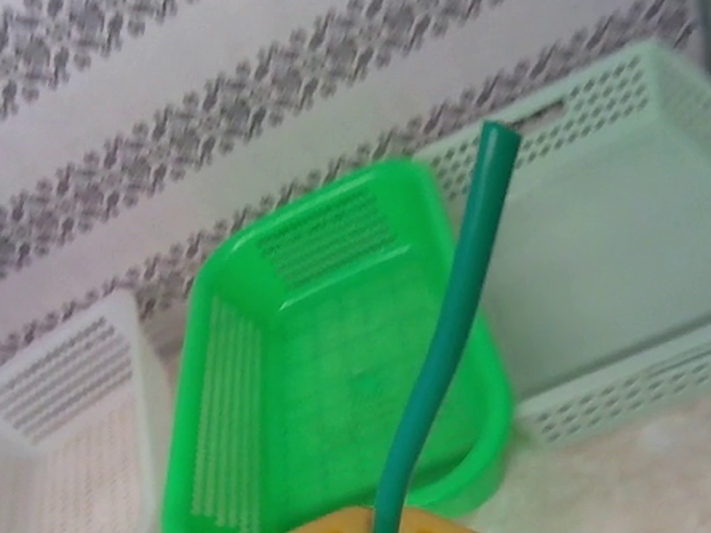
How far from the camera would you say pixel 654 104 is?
24.28 inches

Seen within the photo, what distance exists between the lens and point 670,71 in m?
0.563

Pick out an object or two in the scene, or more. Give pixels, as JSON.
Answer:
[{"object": "green cable", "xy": [444, 332]}]

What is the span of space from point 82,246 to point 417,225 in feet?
1.198

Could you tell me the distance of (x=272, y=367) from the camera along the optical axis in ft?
2.082

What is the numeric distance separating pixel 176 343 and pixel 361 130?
346mm

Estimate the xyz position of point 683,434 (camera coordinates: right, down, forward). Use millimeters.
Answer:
(220, 113, 406)

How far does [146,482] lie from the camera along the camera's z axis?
0.464m

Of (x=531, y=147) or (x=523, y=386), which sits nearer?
(x=523, y=386)

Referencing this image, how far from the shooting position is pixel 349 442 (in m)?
0.531

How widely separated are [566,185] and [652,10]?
18.7cm

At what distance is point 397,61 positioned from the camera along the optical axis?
0.614 metres

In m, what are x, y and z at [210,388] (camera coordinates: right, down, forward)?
(-0.126, 0.107, 0.547)

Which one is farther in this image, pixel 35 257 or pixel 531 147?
pixel 35 257

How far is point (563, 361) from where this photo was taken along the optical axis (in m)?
0.489

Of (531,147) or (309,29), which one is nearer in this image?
(309,29)

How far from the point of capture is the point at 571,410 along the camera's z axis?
0.404 meters

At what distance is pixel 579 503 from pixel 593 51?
1.454 ft
